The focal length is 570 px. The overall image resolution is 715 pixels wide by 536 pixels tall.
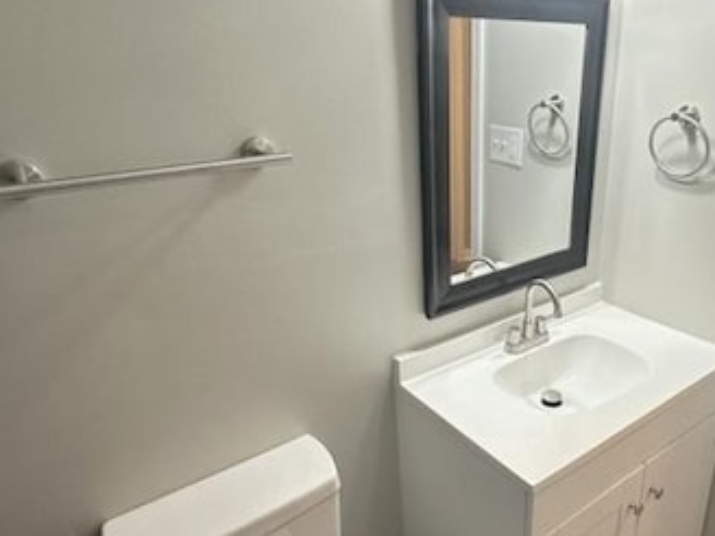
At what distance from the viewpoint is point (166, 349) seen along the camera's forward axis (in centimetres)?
111

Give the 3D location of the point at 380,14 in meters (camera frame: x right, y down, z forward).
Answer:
(0.06, -0.49, 1.13)

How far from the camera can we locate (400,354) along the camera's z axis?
1383 millimetres

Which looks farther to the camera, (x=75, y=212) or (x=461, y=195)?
(x=461, y=195)

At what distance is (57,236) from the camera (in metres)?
0.98

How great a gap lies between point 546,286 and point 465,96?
53 centimetres

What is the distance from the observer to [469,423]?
3.94 ft

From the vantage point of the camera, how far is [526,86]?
1.38 metres

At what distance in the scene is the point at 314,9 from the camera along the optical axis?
3.51 ft

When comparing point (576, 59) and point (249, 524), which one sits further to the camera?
point (576, 59)

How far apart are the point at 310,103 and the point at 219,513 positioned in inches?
30.9

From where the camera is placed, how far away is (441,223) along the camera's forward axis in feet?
4.29

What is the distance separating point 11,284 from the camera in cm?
97

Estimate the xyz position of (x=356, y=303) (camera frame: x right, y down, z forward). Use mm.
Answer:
(11, 80, 1288)

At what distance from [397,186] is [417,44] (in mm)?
292

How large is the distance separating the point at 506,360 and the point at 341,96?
0.77 m

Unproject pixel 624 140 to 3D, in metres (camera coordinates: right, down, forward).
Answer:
(0.77, -0.37, 1.52)

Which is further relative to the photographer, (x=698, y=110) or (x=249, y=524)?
(x=698, y=110)

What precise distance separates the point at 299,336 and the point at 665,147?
107cm

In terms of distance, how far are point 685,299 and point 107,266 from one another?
1379mm

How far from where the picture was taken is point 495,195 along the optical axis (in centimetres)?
142

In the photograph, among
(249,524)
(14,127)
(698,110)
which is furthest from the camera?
(698,110)

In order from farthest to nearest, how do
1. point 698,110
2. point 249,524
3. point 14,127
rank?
point 698,110 → point 249,524 → point 14,127
